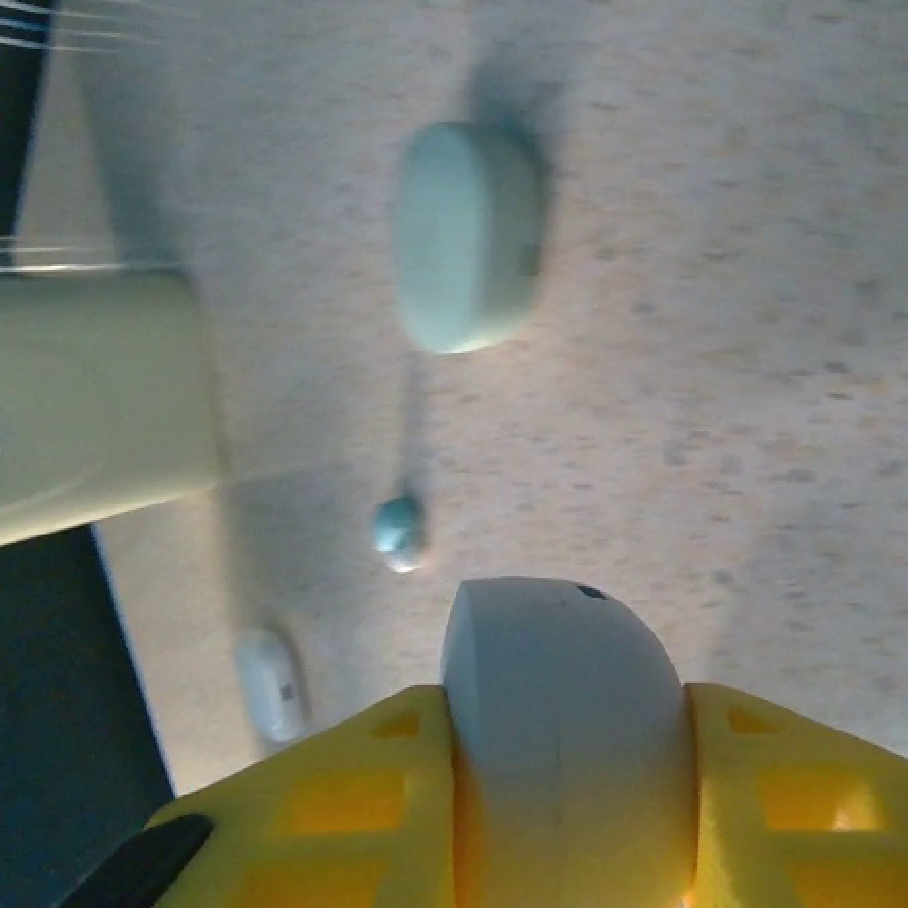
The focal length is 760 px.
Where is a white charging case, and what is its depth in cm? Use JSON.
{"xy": [563, 697], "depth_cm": 8.1}
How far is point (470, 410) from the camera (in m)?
0.24
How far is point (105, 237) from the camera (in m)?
0.49
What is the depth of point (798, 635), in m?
0.17
